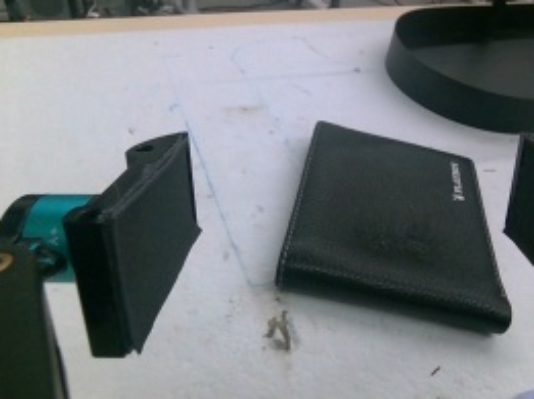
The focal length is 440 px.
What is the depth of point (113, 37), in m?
0.34
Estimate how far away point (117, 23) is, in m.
0.40
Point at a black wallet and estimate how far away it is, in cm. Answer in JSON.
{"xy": [387, 246], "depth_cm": 19.6}
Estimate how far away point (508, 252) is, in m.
0.22
